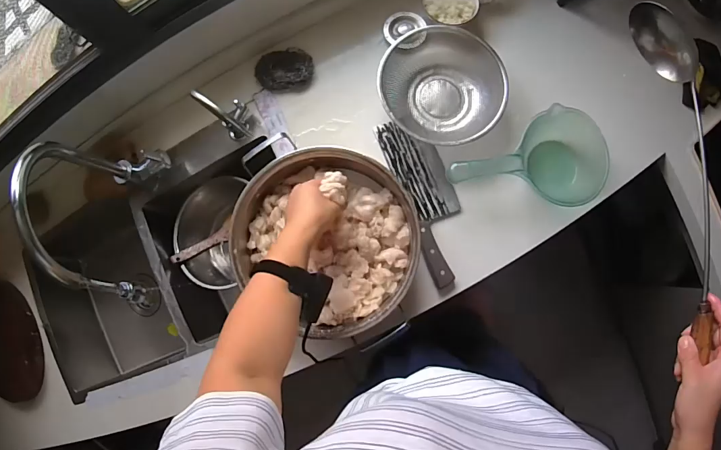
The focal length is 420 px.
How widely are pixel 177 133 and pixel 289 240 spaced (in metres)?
0.416

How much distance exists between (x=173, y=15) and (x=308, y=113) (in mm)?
310

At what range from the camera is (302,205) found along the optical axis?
588 mm

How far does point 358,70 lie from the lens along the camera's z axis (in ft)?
2.467

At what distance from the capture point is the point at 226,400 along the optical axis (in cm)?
33.8

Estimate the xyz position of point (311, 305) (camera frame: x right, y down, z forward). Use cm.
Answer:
(-6.4, 10.8, 54.8)

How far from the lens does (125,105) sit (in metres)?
0.747

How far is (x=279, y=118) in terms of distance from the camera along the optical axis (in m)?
0.763

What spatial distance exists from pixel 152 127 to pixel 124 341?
628 millimetres

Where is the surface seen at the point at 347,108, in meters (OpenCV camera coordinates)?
(-0.023, -0.215, 0.752)

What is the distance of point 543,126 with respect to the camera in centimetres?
65.7

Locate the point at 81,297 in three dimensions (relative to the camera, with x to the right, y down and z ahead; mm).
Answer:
(-736, 217, 919)

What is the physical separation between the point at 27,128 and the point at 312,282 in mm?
612

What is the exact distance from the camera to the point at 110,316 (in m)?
0.990

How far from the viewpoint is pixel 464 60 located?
716mm

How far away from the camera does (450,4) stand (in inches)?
27.13

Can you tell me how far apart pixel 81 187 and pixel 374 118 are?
62.4cm
